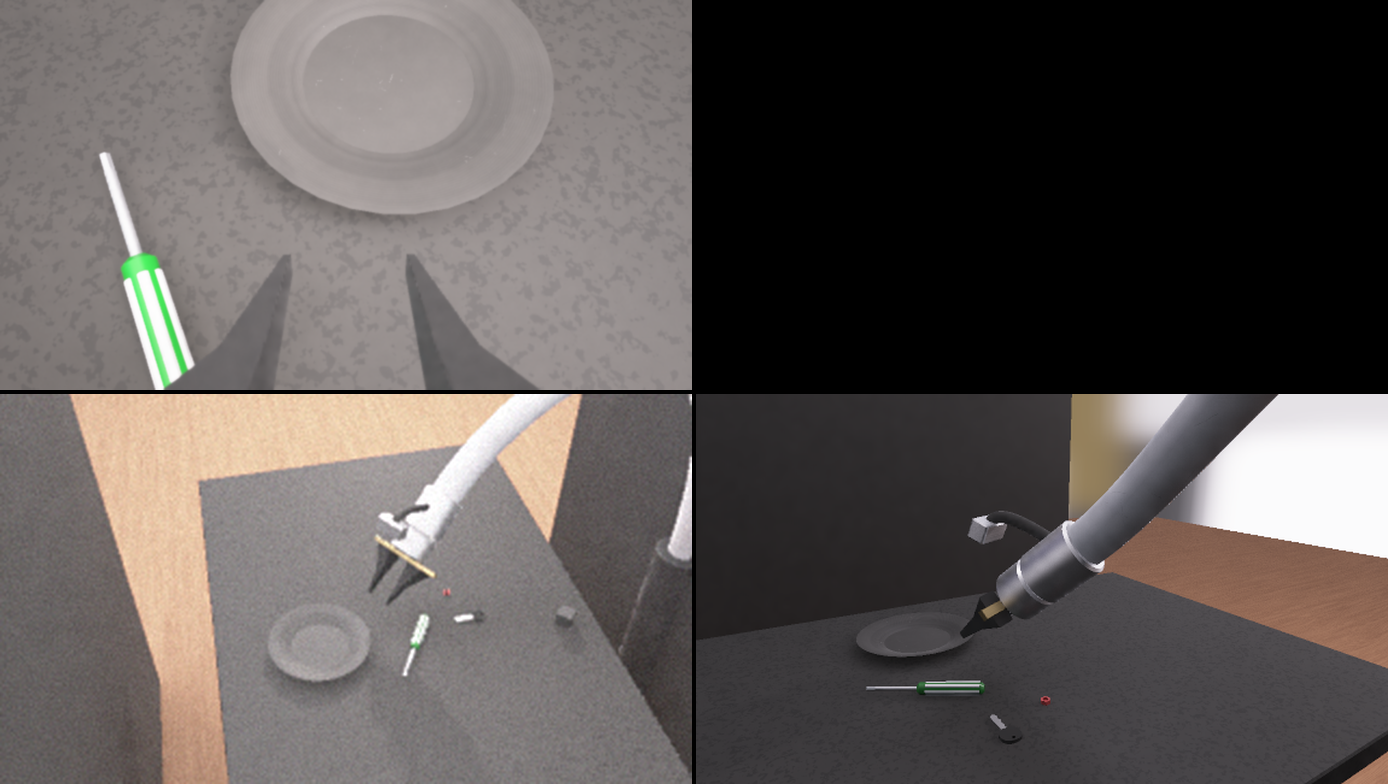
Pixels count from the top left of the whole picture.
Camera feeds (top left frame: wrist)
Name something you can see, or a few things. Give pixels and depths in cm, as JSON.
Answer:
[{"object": "plate", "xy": [392, 98], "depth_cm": 19.5}, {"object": "screwdriver", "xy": [149, 298], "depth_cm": 14.7}]

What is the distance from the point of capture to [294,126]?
182 millimetres

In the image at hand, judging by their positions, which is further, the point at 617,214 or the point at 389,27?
the point at 389,27

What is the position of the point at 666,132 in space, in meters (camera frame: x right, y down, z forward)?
(0.166, -0.033, 0.192)

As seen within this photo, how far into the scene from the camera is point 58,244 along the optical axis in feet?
0.559

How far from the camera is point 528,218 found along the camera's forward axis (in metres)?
0.174

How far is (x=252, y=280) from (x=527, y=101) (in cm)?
15.7

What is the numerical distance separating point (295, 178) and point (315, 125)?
0.119 ft

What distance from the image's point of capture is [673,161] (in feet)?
0.608

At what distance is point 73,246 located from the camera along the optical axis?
17.0 centimetres

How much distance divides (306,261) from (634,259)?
14.8 cm

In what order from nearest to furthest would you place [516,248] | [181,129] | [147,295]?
[147,295], [516,248], [181,129]

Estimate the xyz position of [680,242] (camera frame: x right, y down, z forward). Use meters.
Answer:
(0.154, 0.022, 0.170)

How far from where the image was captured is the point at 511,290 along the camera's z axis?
0.531ft

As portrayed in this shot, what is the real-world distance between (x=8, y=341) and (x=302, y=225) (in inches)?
5.18

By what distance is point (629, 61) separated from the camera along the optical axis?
209 millimetres

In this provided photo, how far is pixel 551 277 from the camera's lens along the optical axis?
16.4cm

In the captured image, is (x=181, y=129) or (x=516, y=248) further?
(x=181, y=129)
